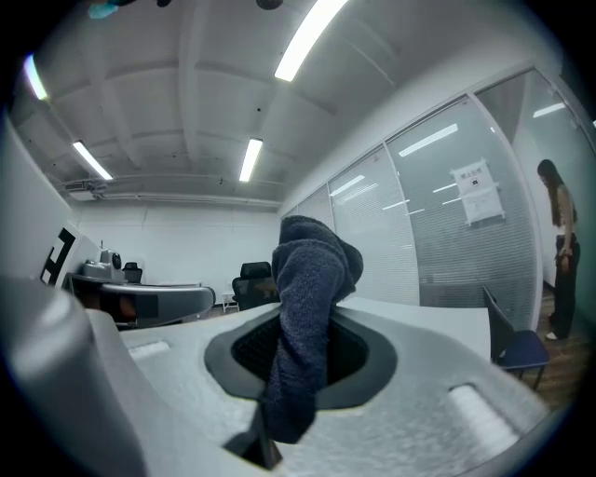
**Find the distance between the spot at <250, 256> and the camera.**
I'd estimate 3.78 m.

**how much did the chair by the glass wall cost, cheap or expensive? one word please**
unknown

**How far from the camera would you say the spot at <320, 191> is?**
I'd say 2.59 m.

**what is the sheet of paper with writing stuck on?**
the glass partition

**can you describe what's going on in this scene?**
it's a wide fisheye view of a white office-like room with long ceiling lights and a row of glass partitions on the right. a dark, fuzzy piece of fabric is up close in the middle, over a dark opening in a pale surface. a person with long dark hair stands off to the right, and there are chairs and a curved desk further back.

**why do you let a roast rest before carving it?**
so it keeps its juices

